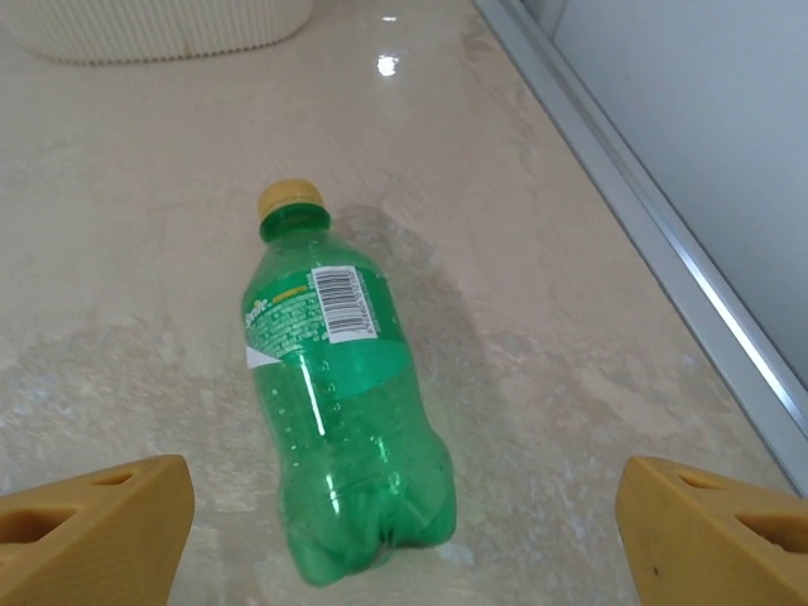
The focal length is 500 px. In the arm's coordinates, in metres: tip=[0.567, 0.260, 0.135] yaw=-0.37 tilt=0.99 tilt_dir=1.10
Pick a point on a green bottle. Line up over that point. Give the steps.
Green bottle: pixel (366, 489)
Going straight down, the gripper lands at: (370, 517)
Offset right in the image ≈ -0.002 m
Offset up in the image ≈ 0.008 m
Image right, in the arm's axes = (cos(yaw), sin(yaw)) = (cos(-0.37), sin(-0.37)) = (0.932, -0.362)
Image up, in the arm's axes = (-sin(yaw), cos(yaw)) = (0.362, 0.932)
Move = offset right × image right + offset up × image up = -0.002 × (0.932, -0.362) + 0.008 × (0.362, 0.932) = (0.001, 0.008) m
Goal = tip + move = (0.567, 0.260) + (0.001, 0.008) = (0.568, 0.268) m
Distance to move = √(0.001² + 0.008²) = 0.008 m
Lined up already (within 0.02 m)? 0.008 < 0.02, so yes
